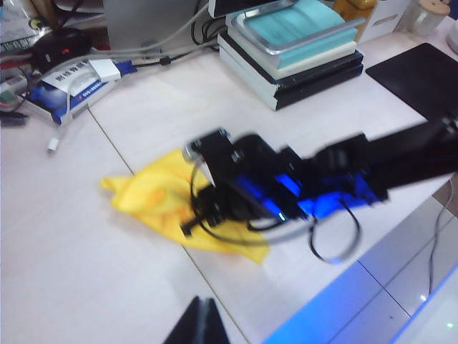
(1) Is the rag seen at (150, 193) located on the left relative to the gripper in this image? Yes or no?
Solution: yes
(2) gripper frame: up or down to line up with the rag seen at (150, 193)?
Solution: You'd move down.
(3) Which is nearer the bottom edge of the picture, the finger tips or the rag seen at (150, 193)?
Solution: The finger tips are closer to the bottom edge than the rag seen at (150, 193).
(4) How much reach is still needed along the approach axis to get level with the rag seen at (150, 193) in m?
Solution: Roughly 0.341 meters ahead of the tips.
